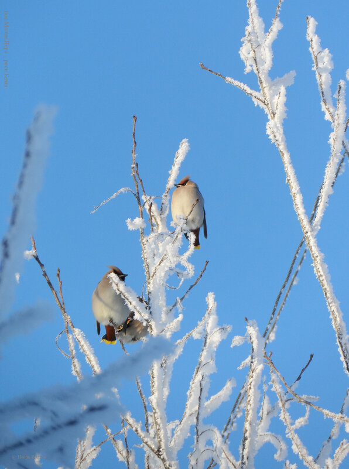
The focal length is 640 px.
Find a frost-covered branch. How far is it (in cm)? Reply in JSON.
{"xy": [69, 322], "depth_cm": 139.9}
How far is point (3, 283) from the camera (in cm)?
74.5
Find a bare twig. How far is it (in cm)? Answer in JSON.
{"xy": [188, 289], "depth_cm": 141.4}
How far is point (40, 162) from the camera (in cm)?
73.2
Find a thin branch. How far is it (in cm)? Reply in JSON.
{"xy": [237, 85], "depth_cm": 130.8}
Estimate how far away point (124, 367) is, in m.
0.749
